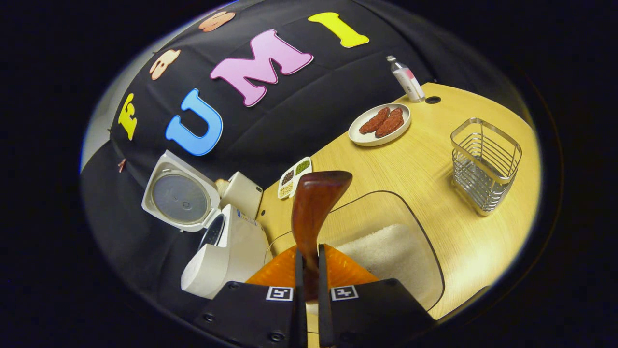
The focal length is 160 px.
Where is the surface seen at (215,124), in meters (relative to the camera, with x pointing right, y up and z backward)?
(-0.427, 0.270, -0.567)

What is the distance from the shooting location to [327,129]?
2.099ft

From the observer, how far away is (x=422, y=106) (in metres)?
0.324

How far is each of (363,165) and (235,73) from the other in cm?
63.2

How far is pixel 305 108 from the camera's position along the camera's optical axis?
0.577 metres

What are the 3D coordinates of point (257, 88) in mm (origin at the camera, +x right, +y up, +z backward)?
(-212, 405, -504)

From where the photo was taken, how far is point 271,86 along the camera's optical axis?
1.661 feet

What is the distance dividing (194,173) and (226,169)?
0.417 meters

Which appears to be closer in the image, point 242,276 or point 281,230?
point 242,276

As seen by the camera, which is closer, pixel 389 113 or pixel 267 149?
pixel 389 113

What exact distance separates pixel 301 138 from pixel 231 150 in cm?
34.1

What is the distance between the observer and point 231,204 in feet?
1.601

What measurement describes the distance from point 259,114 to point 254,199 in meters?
0.396

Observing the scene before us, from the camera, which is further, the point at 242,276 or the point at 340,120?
the point at 340,120

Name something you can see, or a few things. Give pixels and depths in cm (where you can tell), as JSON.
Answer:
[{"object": "clear tray", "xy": [425, 252]}, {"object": "wire chopstick holder", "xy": [485, 164]}, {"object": "wooden spoon", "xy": [316, 203], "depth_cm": 8.5}, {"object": "small bottle", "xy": [406, 79], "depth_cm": 29.4}]

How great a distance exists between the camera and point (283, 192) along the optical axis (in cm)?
52.9

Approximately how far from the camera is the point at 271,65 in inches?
17.47

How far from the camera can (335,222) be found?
296mm
